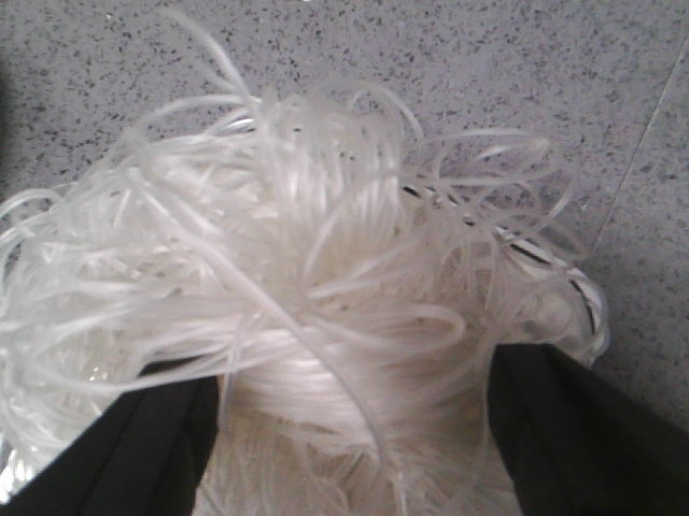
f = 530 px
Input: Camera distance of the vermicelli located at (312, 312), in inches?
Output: ~4.5 in
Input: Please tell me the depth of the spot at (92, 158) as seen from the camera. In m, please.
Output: ~0.222 m
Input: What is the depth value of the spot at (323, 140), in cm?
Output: ~13.4 cm
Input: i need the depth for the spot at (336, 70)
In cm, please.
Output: ~22.8 cm
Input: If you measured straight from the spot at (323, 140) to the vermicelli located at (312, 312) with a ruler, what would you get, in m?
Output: ~0.046 m
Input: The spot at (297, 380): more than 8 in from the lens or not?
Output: No
